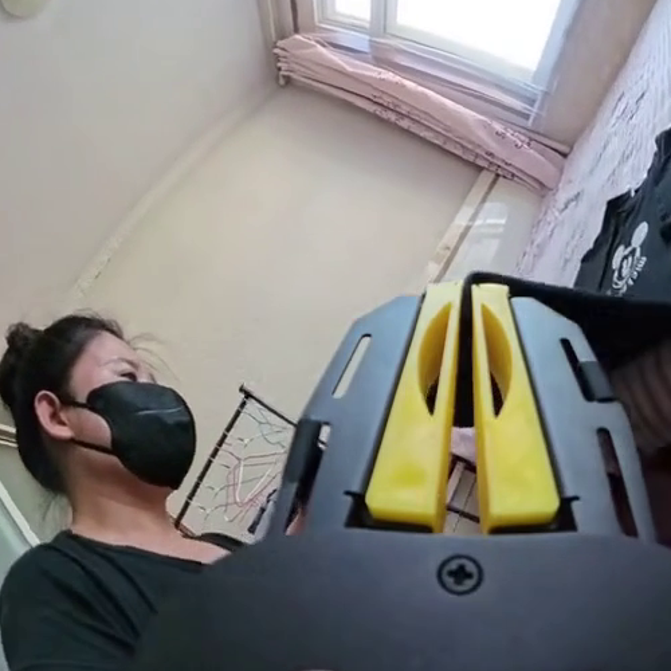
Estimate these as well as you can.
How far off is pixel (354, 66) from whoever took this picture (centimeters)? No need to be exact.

264 centimeters

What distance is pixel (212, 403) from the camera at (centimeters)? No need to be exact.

250 centimeters

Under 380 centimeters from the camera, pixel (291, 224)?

yes

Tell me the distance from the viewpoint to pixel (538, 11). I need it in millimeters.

1651 millimeters

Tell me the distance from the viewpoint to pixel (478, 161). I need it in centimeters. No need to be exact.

262 centimeters

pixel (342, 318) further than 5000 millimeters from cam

no

